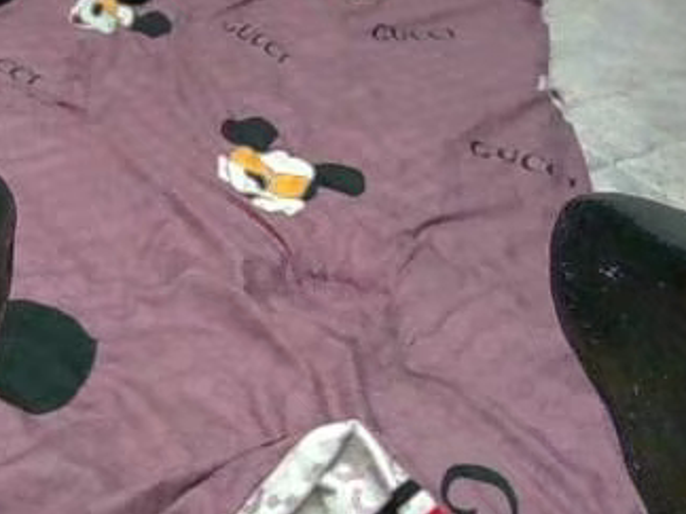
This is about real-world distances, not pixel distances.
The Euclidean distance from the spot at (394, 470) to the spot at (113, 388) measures 0.194 m.
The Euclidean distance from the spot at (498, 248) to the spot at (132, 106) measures 0.347 m.
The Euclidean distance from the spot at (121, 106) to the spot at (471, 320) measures 0.374 m.
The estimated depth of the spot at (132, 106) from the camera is 0.768 m.
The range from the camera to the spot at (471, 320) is 0.605 m.
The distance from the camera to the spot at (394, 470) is 0.404 m.
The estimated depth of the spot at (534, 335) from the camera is 0.598 m.
